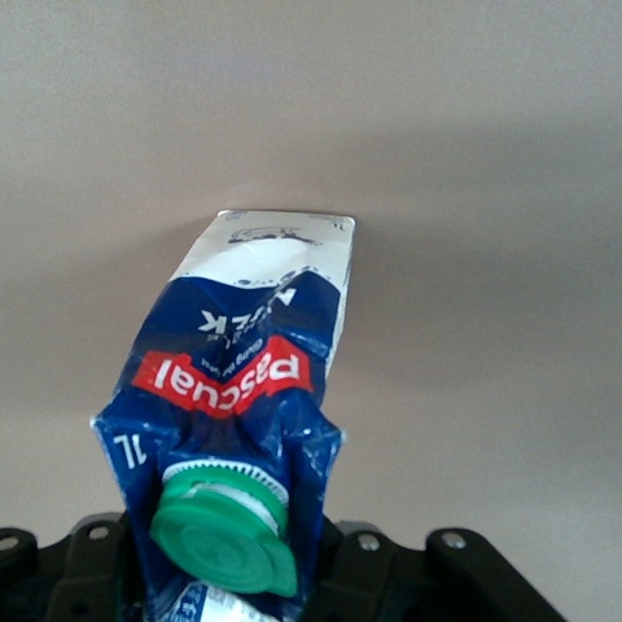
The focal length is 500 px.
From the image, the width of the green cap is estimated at three centimetres.
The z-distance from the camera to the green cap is eleven centimetres.
